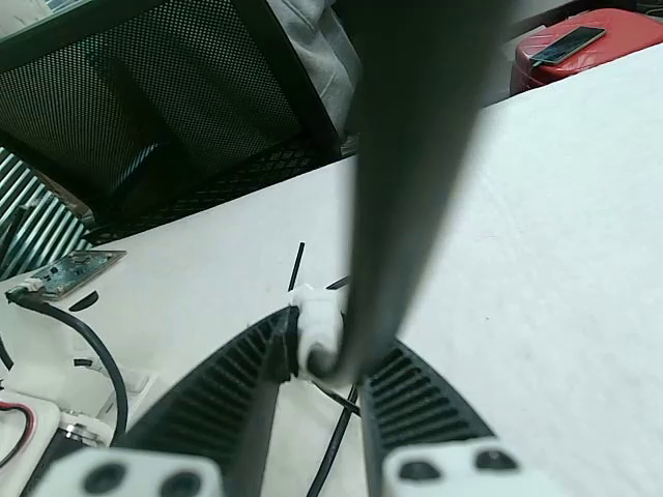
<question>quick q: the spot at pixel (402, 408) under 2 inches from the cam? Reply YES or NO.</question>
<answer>NO</answer>
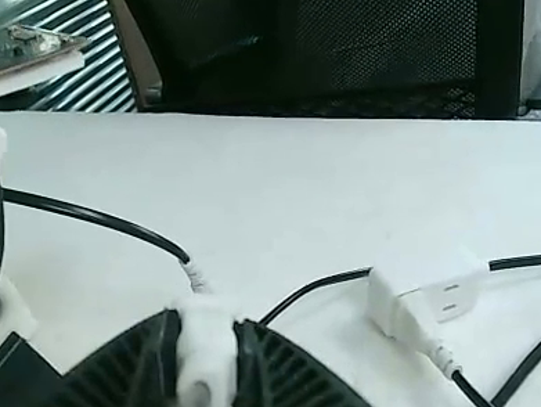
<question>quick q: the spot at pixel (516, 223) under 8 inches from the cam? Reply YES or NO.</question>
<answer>NO</answer>
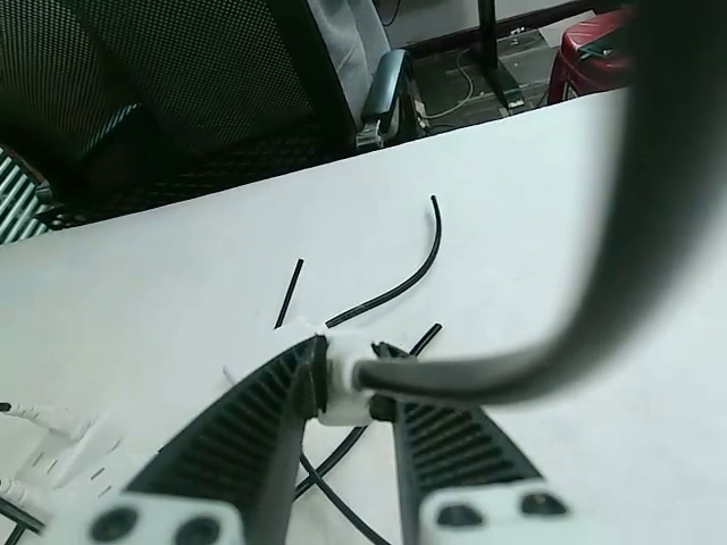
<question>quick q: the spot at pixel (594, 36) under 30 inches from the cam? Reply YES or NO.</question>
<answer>NO</answer>
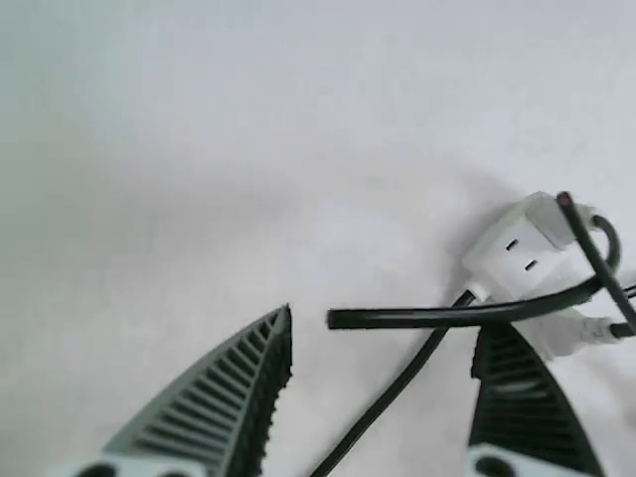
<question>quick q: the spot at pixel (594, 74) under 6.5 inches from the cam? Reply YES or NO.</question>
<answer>NO</answer>
